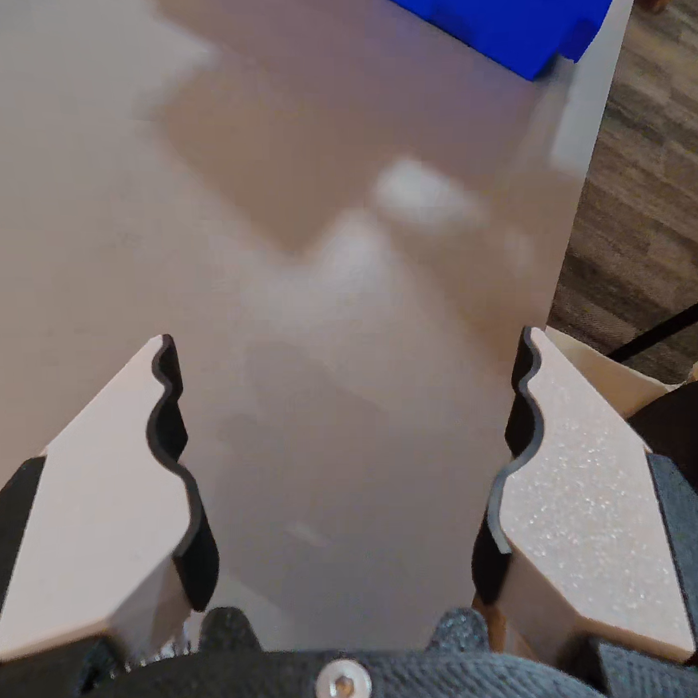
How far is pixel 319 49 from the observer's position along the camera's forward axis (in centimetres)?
30.9

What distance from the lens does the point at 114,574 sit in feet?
0.21

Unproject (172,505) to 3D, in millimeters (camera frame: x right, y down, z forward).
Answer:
(-29, 26, 75)

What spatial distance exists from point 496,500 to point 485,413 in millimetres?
149

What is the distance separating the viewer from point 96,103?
9.50 inches

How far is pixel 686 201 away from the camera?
1695mm

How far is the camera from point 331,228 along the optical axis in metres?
0.25

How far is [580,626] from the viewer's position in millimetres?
58

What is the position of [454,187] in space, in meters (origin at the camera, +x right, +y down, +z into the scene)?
(0.064, -0.095, 0.285)

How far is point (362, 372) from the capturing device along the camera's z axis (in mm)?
212

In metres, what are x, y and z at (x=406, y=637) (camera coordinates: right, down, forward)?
(0.022, 0.109, 0.166)

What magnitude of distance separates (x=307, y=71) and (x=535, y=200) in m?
0.16

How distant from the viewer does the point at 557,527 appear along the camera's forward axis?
0.07m

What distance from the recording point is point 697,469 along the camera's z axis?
0.27 m

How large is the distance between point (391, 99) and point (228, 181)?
0.13 m

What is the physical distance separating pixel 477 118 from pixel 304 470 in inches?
10.49
